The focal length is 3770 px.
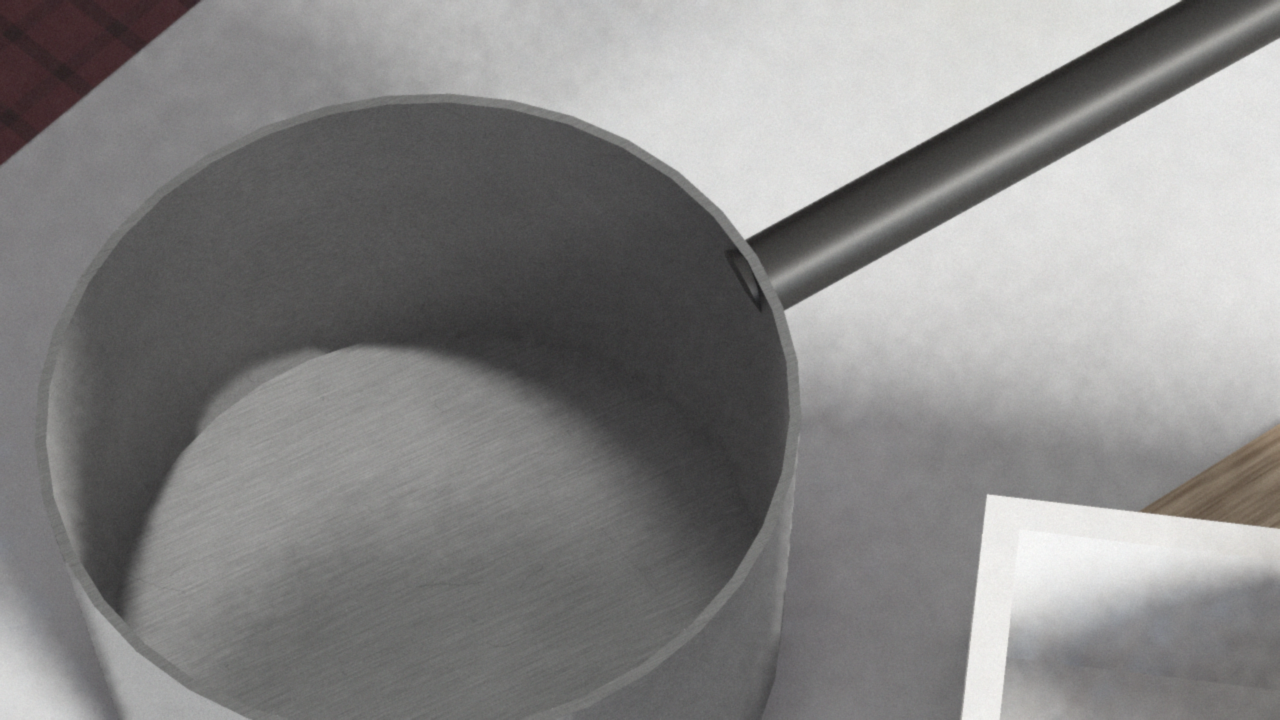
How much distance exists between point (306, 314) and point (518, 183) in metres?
0.084

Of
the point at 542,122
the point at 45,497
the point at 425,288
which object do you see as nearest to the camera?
the point at 45,497

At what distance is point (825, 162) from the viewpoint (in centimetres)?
116.4

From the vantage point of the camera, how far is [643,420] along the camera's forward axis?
111.0 centimetres

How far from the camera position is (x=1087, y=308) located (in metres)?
1.134

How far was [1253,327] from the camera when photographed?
1130 mm

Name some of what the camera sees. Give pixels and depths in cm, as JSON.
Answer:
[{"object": "pot", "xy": [483, 401], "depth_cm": 111.5}]

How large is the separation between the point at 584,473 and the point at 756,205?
0.362 ft

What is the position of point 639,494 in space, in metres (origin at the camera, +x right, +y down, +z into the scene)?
(0.000, 0.039, 1.097)

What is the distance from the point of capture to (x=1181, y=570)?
101.1cm

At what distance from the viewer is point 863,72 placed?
1183 millimetres

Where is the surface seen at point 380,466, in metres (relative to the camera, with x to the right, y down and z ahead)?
(-0.076, 0.031, 1.103)

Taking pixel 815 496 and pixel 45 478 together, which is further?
pixel 815 496

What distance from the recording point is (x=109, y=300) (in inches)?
40.23

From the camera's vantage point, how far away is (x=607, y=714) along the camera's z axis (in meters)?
0.946

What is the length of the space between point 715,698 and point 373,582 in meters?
0.134

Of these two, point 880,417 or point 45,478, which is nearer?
point 45,478

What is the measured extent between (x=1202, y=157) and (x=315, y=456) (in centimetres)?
28.9
